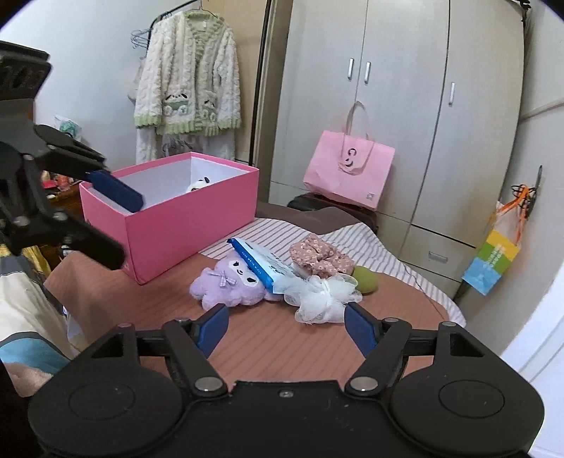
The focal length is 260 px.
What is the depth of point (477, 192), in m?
0.847
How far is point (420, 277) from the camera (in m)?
0.439
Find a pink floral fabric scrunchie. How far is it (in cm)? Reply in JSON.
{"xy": [319, 259], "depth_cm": 34.3}
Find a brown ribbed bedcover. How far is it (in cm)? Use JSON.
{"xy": [148, 292], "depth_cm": 32.0}
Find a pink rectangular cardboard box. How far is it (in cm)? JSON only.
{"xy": [183, 229], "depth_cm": 36.8}
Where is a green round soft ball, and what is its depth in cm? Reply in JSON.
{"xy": [365, 278], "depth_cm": 36.3}
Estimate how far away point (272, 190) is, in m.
1.301
